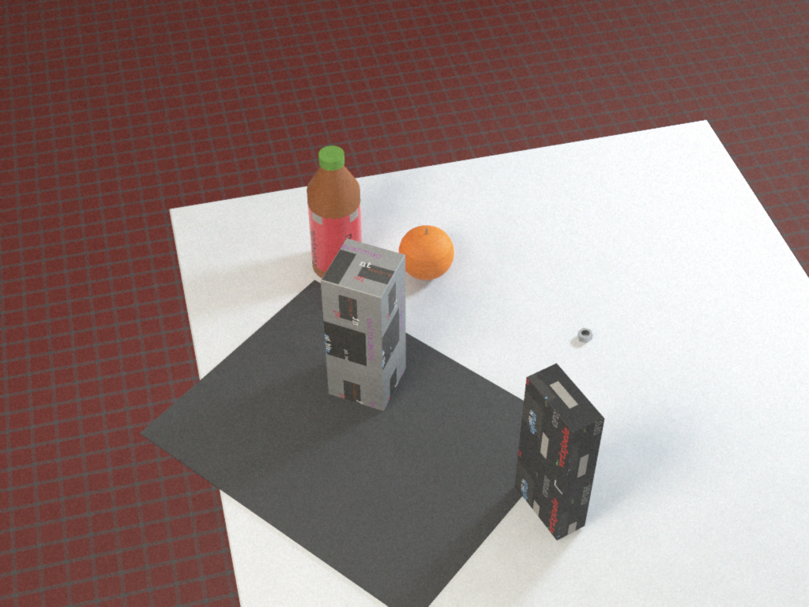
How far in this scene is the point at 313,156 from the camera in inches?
114.56

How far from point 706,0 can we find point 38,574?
2.22 metres

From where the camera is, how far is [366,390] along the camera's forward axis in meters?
1.45

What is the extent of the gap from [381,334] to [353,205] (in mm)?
224

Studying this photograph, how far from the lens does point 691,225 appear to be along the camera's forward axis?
167.4cm

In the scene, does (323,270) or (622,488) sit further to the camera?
(323,270)

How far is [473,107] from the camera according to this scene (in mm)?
3029

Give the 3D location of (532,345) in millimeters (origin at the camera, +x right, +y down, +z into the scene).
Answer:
(154, 51, 1531)

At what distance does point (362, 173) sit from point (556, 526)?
1648 mm

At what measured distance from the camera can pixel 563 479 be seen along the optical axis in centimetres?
126.6

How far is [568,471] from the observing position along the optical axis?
4.103 feet

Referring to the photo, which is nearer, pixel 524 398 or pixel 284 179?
pixel 524 398

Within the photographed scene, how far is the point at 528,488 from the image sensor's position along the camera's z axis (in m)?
1.35

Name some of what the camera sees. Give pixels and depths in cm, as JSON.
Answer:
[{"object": "bottle", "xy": [332, 209], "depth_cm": 151.3}]

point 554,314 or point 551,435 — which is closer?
point 551,435

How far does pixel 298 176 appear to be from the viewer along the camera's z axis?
112.67 inches

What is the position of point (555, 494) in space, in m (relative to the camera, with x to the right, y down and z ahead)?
(0.155, 0.195, 1.298)

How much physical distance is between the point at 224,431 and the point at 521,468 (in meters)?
0.34
